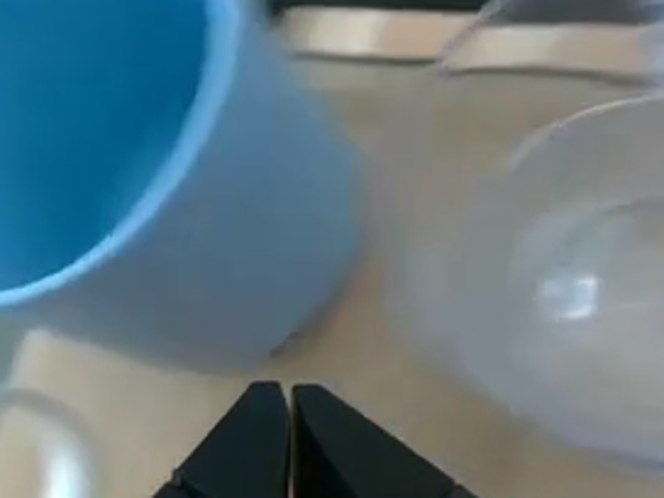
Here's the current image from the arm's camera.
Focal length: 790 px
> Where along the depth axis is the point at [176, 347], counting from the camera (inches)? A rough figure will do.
Maybe 7 inches.
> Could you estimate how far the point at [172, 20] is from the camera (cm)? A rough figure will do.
I'd estimate 17 centimeters.
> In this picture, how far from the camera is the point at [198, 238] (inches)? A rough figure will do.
5 inches, roughly.
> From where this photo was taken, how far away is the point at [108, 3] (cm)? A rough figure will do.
The depth is 17 centimeters.
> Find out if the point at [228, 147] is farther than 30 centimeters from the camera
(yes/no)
no
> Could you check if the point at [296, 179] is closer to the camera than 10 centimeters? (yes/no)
no
